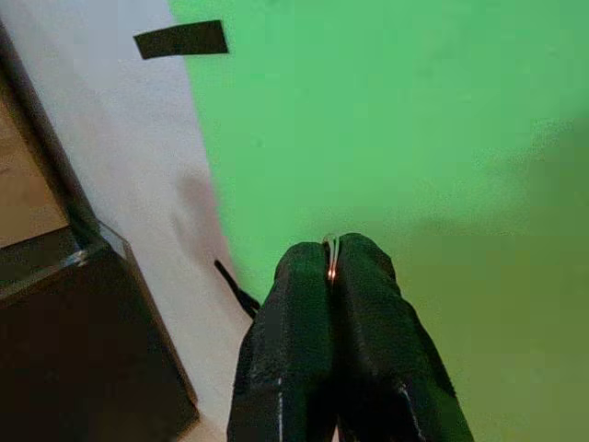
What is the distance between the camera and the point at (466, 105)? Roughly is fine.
around 12 cm
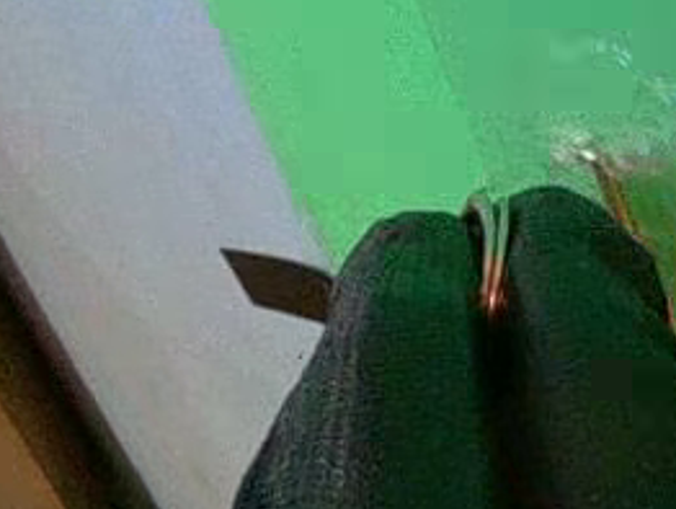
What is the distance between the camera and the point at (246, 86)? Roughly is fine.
around 18 cm
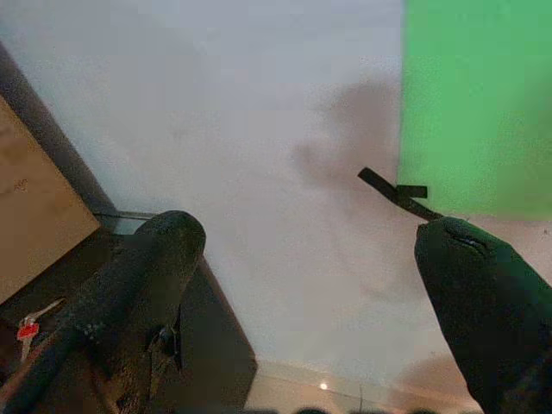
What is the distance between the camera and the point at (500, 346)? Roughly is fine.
around 7 cm
